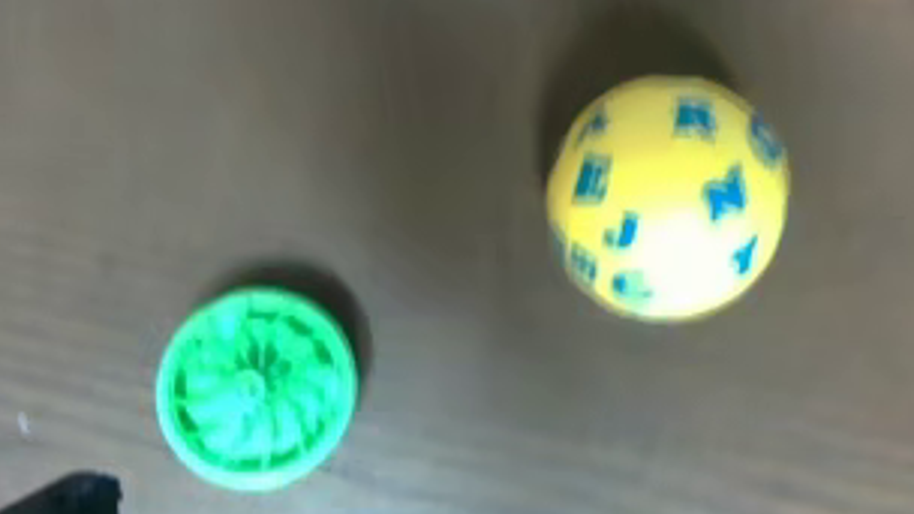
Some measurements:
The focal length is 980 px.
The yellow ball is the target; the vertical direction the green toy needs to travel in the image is up.
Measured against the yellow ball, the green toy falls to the left in the image.
